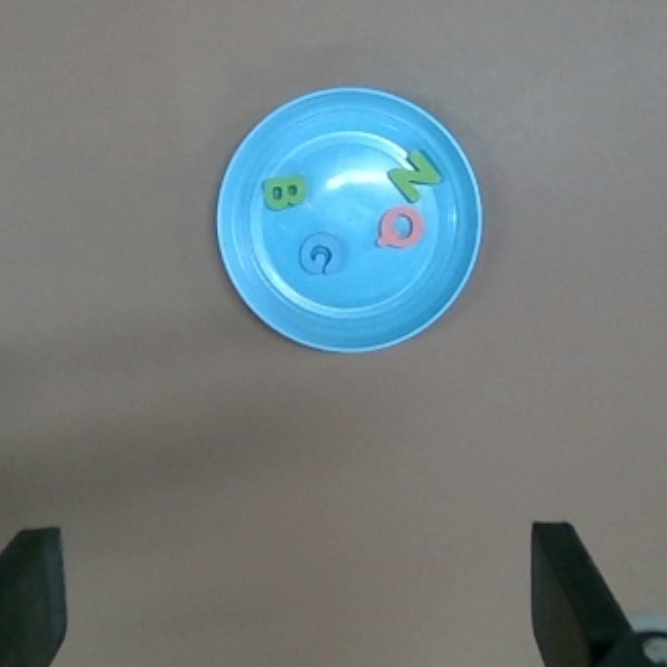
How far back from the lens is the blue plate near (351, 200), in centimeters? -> Roughly 61.4cm.
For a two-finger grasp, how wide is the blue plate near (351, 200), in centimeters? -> 19.7cm
